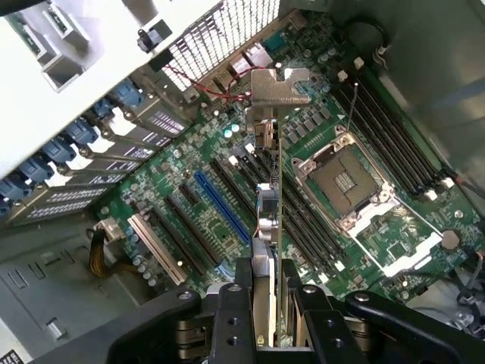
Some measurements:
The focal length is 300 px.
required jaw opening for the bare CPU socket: 4.8 cm.
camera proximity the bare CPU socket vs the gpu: The gpu.
